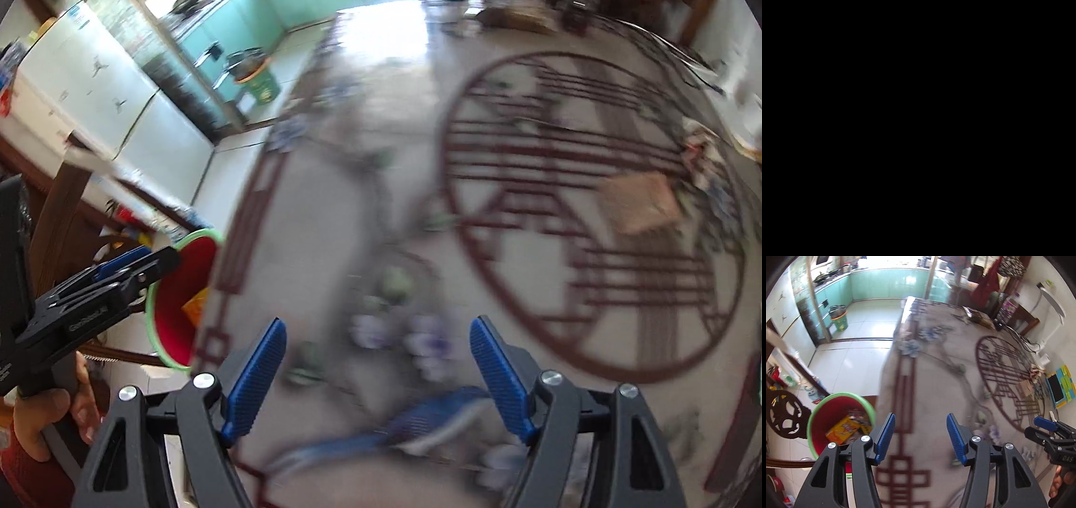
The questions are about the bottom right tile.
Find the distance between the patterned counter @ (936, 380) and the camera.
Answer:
27.1 centimeters
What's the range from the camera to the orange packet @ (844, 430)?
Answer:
32.7 centimeters
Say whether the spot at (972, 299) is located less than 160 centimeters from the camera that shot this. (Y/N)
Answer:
Y
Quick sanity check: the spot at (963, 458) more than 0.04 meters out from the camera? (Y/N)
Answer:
Y
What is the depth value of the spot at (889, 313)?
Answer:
164.7 centimeters
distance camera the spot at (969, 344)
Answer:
36.2 centimeters
